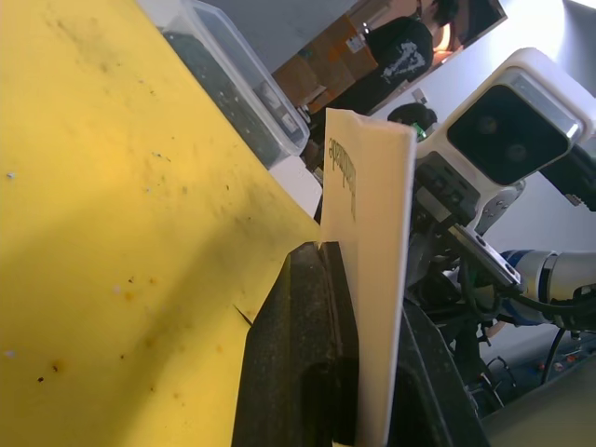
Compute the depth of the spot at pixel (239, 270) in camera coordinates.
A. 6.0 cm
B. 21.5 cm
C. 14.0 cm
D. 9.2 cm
B
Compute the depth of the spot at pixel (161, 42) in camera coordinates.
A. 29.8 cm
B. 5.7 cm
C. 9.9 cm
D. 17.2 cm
A
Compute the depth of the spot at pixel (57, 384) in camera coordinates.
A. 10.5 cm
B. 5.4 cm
A
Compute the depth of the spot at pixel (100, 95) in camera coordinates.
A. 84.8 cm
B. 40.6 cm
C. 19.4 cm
C
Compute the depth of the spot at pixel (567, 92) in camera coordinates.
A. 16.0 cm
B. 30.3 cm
A
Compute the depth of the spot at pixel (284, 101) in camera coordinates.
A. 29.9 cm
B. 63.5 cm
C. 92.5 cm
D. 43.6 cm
D
